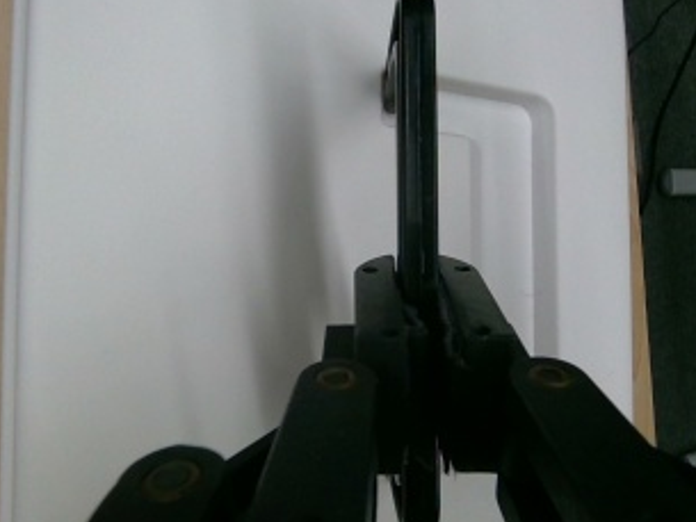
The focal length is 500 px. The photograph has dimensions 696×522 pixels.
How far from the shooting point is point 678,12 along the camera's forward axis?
48.91 inches

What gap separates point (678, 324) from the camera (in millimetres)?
1261

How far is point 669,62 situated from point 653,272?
1.785 ft

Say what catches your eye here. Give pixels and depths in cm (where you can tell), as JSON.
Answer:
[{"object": "lid", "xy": [206, 160]}, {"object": "handle", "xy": [416, 126], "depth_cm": 9.2}]

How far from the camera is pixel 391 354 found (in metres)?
0.078

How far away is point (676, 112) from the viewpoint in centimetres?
124.8

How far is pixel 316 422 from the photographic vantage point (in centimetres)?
6.4

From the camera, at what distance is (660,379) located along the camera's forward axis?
4.087 ft

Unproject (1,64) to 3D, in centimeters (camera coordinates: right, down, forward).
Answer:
(-18.2, -10.3, 26.7)

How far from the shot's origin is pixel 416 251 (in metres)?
0.093

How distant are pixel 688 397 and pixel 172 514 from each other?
5.171 ft

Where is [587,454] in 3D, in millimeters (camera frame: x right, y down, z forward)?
(28, 23, 56)

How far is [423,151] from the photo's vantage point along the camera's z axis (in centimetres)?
9.2
